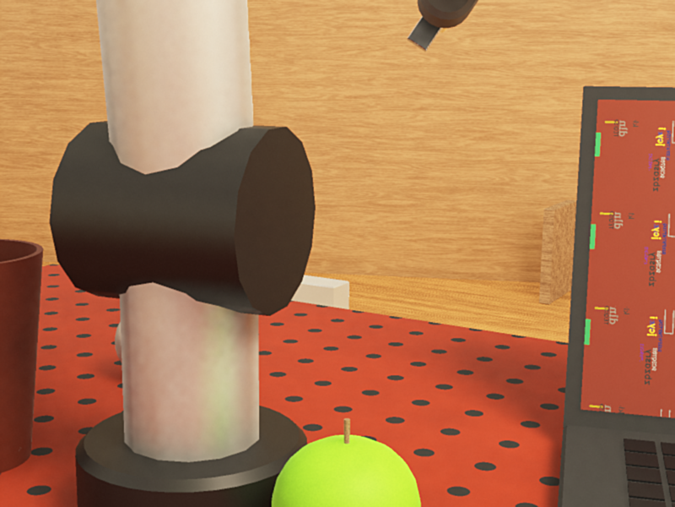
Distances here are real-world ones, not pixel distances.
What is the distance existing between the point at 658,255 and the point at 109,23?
1.081 feet

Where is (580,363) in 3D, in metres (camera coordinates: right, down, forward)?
(0.137, 0.062, 0.556)

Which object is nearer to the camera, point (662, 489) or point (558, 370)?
point (662, 489)

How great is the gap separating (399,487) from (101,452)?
14.4 cm

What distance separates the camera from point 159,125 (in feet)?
1.333

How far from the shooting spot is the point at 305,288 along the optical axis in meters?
2.787

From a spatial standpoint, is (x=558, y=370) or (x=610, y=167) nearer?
(x=610, y=167)

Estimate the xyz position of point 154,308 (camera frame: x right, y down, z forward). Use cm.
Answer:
(-7.9, 2.4, 42.7)

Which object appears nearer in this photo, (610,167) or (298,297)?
(610,167)

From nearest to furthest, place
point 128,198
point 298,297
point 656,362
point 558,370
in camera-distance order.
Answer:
point 128,198, point 656,362, point 558,370, point 298,297

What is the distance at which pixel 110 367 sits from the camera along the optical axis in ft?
2.239

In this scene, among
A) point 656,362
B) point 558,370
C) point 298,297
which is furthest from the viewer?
point 298,297

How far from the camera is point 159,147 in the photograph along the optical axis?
0.409 m

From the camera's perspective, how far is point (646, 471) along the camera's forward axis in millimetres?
487

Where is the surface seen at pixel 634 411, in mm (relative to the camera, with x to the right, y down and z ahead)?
(164, 87, 544)

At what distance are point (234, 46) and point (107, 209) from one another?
8.7 centimetres

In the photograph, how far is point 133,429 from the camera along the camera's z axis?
0.446 metres

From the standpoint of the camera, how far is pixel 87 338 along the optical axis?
75.3 centimetres

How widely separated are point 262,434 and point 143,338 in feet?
0.261

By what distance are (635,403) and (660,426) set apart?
17 mm

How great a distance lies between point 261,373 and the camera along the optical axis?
2.214 feet

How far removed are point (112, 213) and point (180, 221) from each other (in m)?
0.033

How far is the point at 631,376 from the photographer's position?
54.8 centimetres
